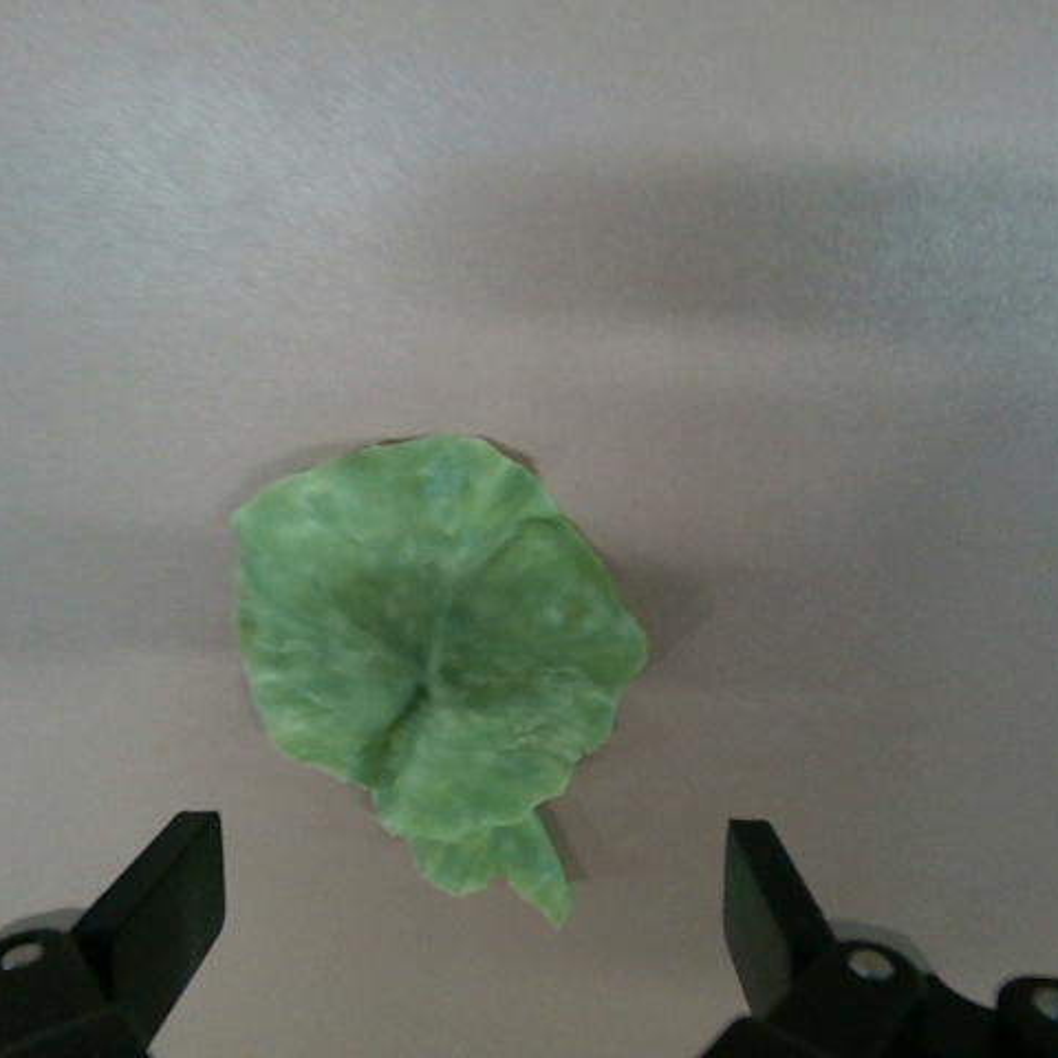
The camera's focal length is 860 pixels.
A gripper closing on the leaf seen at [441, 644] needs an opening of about 111 mm.
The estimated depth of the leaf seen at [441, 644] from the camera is 228 mm.
